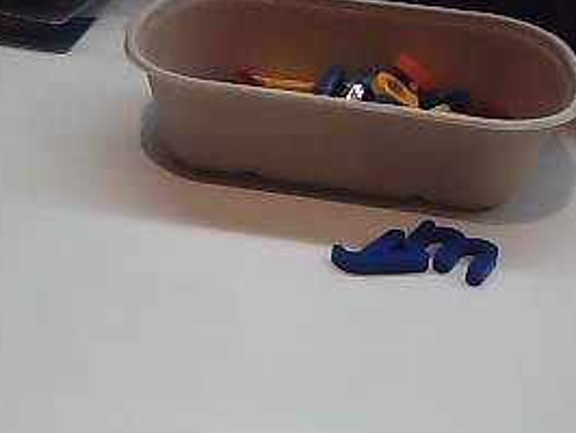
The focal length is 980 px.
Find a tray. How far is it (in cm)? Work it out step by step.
Pixel: (358, 111)
Endpoints: (144, 73), (566, 124)
Apparent size = sqrt((566 - 144)^2 + (124 - 73)^2) = 425 px
True size: about 16.2 cm
Depth = focal length * true size / apparent size = 980 * 16.2 / 425 = 37.4 cm
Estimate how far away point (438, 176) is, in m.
0.394
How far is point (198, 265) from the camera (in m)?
0.365
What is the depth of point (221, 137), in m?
0.400
